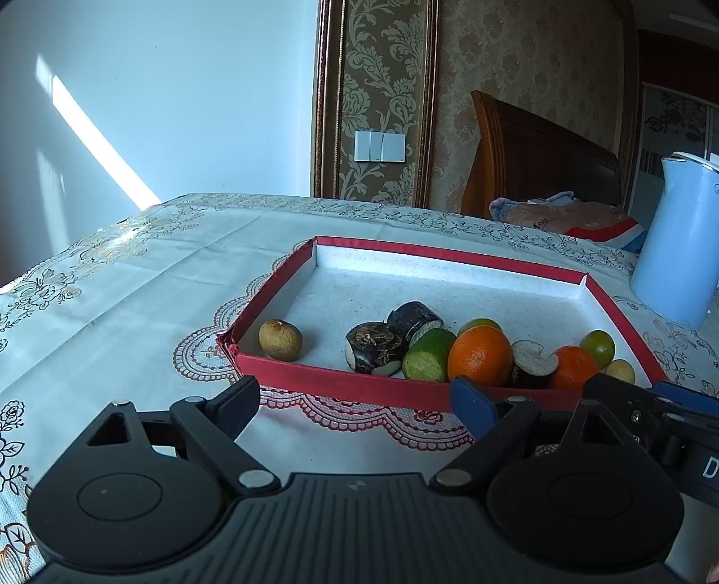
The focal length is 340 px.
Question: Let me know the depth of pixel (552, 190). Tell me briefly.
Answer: 133.7 cm or so.

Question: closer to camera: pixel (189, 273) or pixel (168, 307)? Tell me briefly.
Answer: Closer: pixel (168, 307)

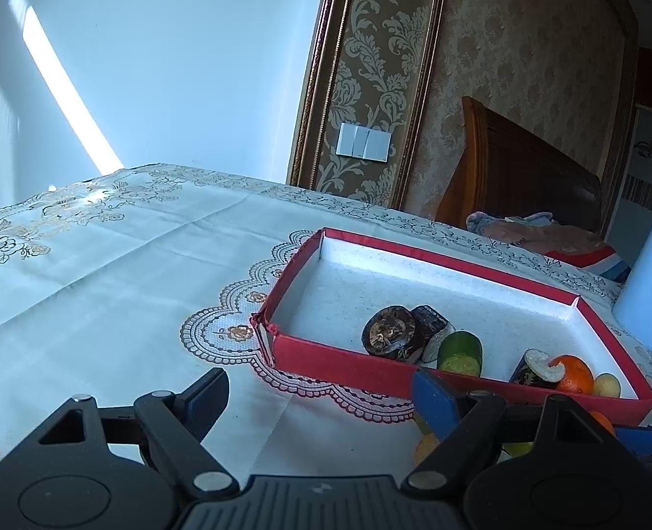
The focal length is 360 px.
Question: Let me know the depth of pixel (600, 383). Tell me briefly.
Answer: 22.6 cm or so.

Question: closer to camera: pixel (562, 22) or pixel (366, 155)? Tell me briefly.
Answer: Closer: pixel (366, 155)

